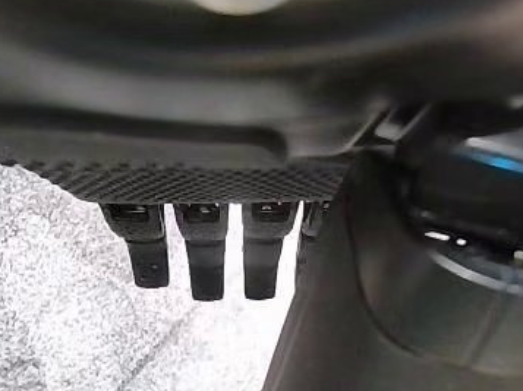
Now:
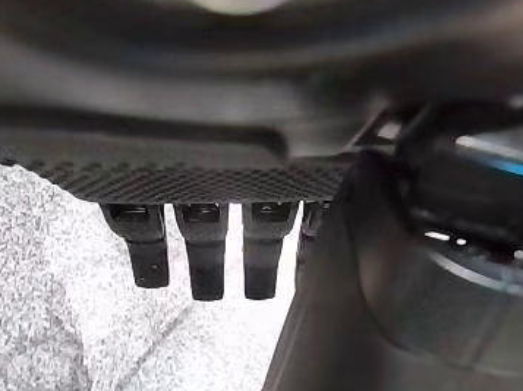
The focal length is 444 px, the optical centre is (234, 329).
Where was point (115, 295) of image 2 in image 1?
[82, 331]
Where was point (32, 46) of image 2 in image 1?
on the gripper
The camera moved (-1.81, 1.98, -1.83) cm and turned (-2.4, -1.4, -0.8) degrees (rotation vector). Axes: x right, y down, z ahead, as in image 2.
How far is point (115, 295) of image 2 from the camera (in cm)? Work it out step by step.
Same point in image 1: (82, 331)
Lens distortion: small
Corrected for the turn = (82, 331) rotated by (2.4, 1.4, 0.8) degrees = (94, 310)
Parallax in x = 94 − 115 = -21 px
Pixels from centre = 94 − 234 = -140 px
Depth = (focal length × move right − pixels from centre × move ahead) ÷ parallax = (444 × (-1.81) − (-140) × (-1.83)) ÷ (-21) = (-803.64 − 256.2) ÷ (-21) = -1059.84 ÷ (-21) = 50.5 cm
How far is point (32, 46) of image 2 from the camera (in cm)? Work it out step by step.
Same point in image 1: it moves with the camera, so can't triangulate
Estimated depth ≈ 4.5 cm
